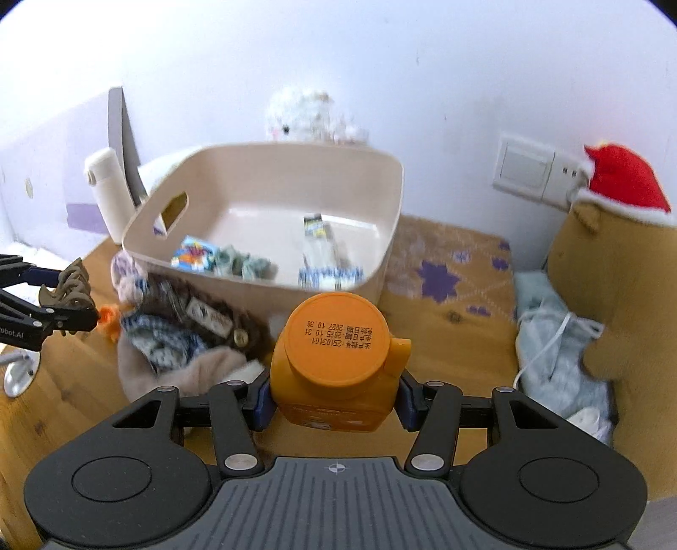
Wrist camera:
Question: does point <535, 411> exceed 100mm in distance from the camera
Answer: No.

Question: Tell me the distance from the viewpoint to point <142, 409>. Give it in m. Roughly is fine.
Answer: 0.07m.

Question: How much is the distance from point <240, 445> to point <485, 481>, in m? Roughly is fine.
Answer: Roughly 0.05m in a straight line.

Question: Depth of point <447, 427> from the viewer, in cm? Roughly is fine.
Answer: 7cm.

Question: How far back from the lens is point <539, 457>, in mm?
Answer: Roughly 50mm.

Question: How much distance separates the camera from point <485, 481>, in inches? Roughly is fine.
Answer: The camera is 2in from point <485, 481>.

